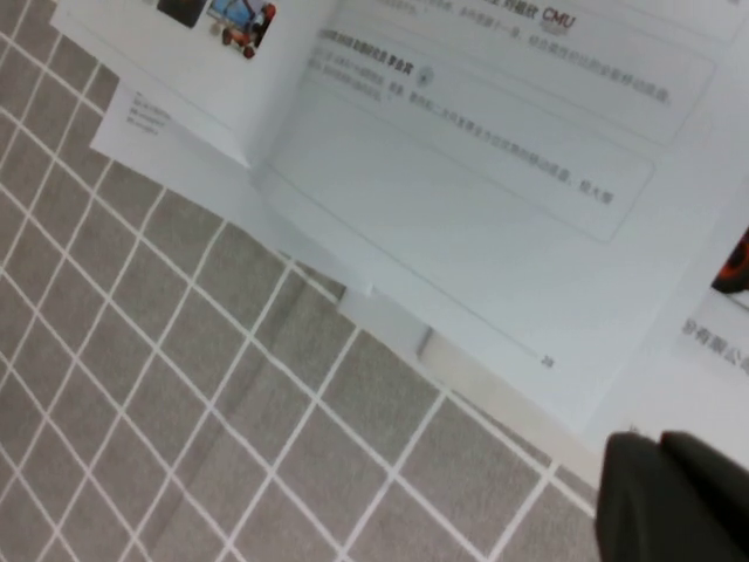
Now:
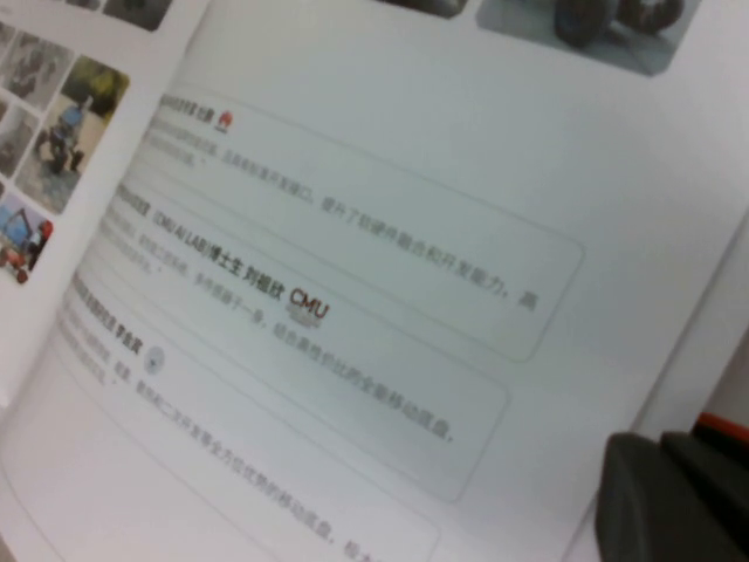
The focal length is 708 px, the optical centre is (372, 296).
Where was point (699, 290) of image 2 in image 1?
out of view
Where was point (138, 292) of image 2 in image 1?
[418, 27]
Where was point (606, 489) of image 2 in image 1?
on the gripper
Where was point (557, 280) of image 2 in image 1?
out of view
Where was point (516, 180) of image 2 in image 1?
out of view
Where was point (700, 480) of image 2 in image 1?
on the gripper
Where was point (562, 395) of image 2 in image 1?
out of view
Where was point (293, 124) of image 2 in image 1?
out of view
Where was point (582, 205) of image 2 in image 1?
out of view
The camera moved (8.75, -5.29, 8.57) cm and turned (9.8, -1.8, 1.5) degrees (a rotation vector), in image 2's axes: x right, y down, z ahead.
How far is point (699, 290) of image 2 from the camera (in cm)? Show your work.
Match in image 1: out of view, so can't triangulate
Depth ≈ 11.7 cm
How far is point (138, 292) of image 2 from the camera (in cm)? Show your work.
Match in image 1: (418, 27)
Lens distortion: small
Corrected for the turn = (418, 27) rotated by (-9.8, 1.8, -1.5) degrees = (432, 157)
Parallax in x = 432 - 138 = 294 px
Pixels from centre = 432 - 372 = 60 px
Depth = (focal length · move right - pixels from centre · move ahead) / parallax = (708 · 8.75 - 60 · 8.57) / 294 = (6195 - 514.2) / 294 = 5680.8 / 294 = 19.3 cm
